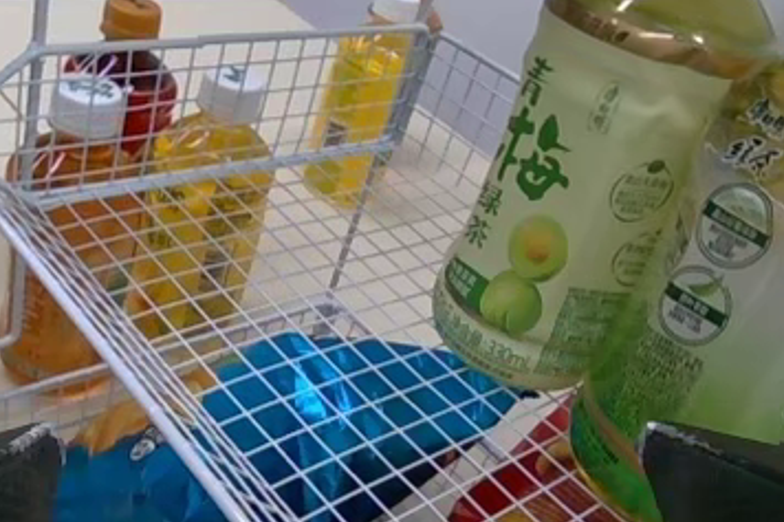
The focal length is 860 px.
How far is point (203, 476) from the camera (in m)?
0.174
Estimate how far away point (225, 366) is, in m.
0.310
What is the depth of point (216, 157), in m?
0.388
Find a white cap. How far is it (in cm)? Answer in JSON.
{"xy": [230, 91], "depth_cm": 37.4}
